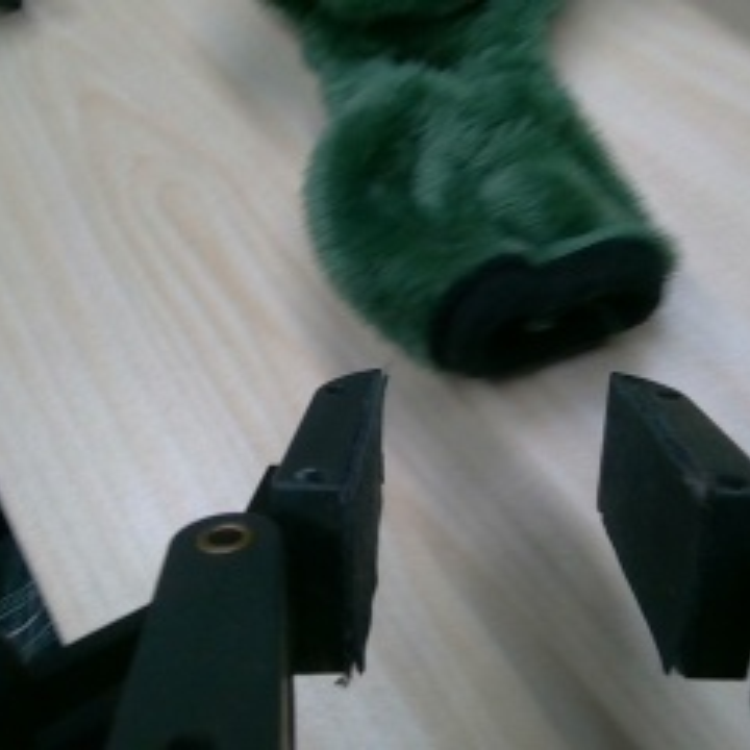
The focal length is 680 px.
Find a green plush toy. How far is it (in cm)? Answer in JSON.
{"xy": [495, 251], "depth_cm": 12.4}
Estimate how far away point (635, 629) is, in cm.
11.7
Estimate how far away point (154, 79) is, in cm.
20.1
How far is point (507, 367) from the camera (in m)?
0.139
